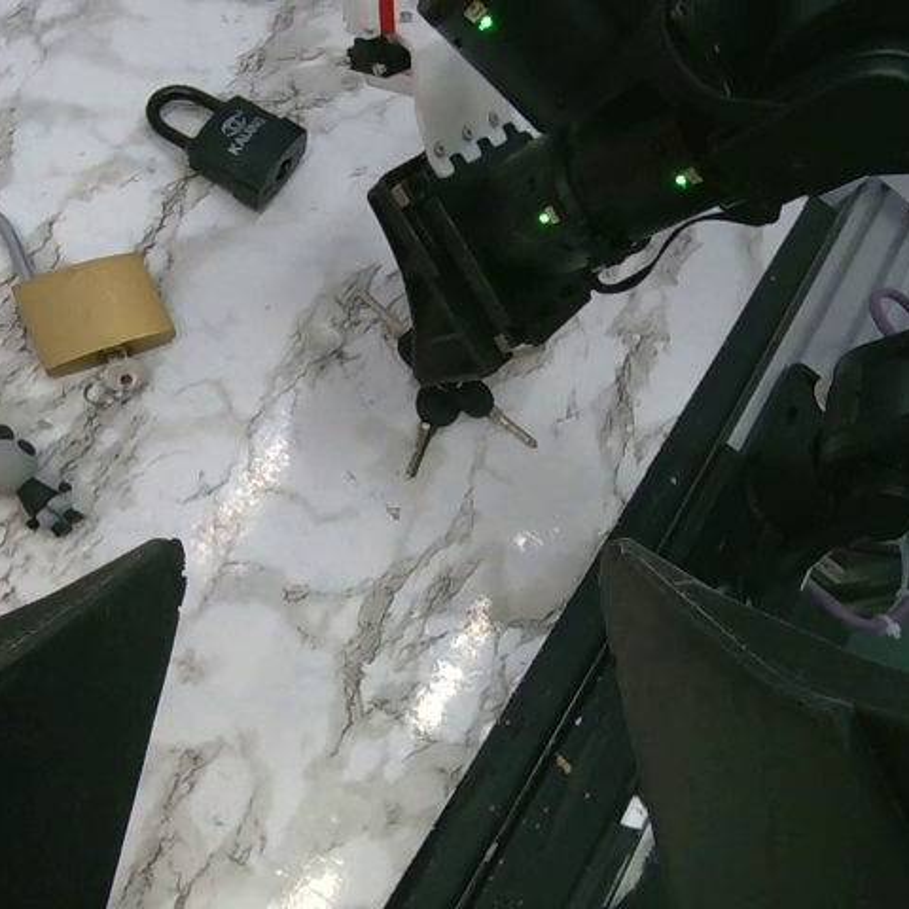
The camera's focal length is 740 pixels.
The physical width of the black padlock at (247, 150) comes out to 5.2 cm.
By my estimate, the large brass padlock at (89, 313) is 37.4 cm from the camera.
Measured from the camera, the small panda charm is 33.8 cm away.
